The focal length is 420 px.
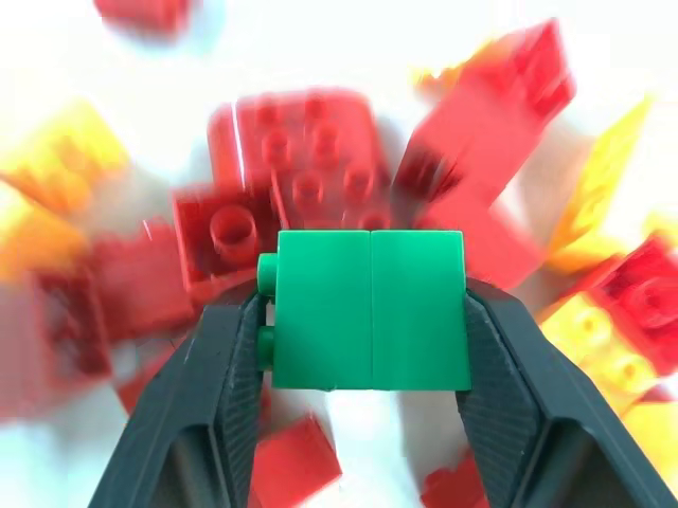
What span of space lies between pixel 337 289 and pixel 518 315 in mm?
35

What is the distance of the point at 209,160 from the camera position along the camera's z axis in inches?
5.50

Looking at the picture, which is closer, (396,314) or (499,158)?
(396,314)

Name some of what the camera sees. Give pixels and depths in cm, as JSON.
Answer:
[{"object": "green block", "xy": [366, 306], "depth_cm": 8.7}]

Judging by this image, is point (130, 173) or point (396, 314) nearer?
point (396, 314)

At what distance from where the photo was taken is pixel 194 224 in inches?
4.43

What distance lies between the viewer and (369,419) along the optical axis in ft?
0.39

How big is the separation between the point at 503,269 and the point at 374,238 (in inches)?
1.65

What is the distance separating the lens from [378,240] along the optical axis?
91mm

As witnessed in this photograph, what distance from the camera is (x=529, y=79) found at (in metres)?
0.13

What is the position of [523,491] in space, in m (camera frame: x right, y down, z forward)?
(0.030, 0.038, 0.066)

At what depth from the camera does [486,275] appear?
0.361 ft

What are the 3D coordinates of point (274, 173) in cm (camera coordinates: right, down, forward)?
(-1.6, -2.3, 11.8)

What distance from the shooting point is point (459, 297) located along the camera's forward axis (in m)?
0.09

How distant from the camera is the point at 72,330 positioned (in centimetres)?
10.3

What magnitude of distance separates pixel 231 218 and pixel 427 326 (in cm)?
6.0
